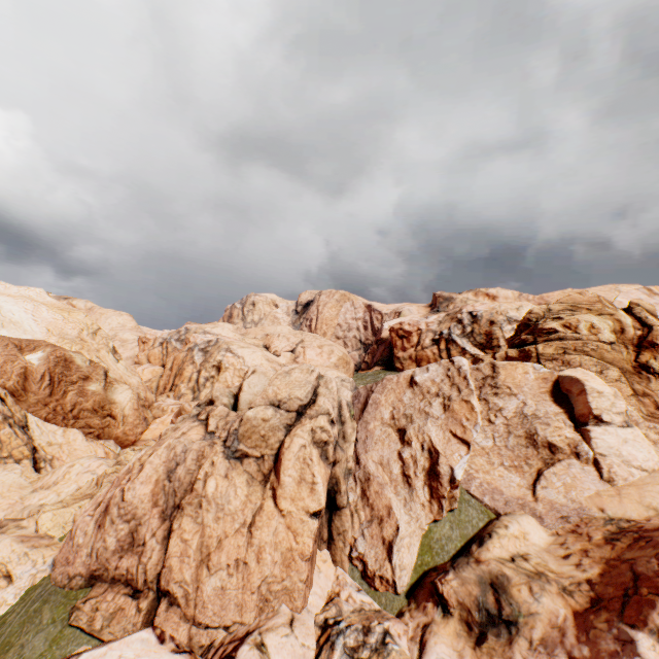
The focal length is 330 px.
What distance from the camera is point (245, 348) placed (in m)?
62.2

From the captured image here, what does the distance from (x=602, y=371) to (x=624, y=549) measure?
8.87 meters

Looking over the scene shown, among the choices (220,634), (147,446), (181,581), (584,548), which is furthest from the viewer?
(147,446)

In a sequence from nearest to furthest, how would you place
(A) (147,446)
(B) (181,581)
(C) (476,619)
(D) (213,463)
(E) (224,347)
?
(C) (476,619) → (B) (181,581) → (D) (213,463) → (A) (147,446) → (E) (224,347)

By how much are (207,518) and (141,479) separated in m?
3.16

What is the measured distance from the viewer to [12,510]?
20703 mm

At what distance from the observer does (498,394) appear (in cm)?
1488

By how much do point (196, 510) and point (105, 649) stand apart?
14.0 ft

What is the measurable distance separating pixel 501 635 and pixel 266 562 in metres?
6.92

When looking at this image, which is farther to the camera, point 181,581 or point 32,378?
point 32,378

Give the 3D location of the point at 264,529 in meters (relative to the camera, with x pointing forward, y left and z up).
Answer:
(11.45, 2.27, -6.96)

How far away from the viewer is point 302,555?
10617 mm

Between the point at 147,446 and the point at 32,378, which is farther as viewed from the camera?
the point at 32,378

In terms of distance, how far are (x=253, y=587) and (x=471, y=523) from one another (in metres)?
7.71

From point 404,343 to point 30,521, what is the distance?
217 ft

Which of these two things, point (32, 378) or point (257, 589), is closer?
point (257, 589)

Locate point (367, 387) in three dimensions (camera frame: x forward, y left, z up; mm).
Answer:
(16125, -1839, -2847)

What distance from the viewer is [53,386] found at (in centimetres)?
3209

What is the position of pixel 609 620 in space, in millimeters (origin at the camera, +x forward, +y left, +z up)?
(7195, -6105, -6352)

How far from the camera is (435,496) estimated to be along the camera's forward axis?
11977 millimetres

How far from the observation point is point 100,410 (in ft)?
119

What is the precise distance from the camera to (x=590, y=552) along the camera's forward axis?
9188mm

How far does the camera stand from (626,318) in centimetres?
1612
